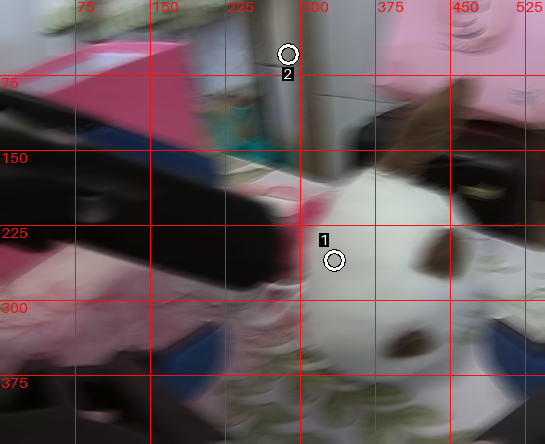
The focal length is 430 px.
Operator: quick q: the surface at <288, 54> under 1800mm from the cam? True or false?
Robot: True
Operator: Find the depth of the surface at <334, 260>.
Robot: 159mm
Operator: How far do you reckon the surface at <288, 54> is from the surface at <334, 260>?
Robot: 1151mm
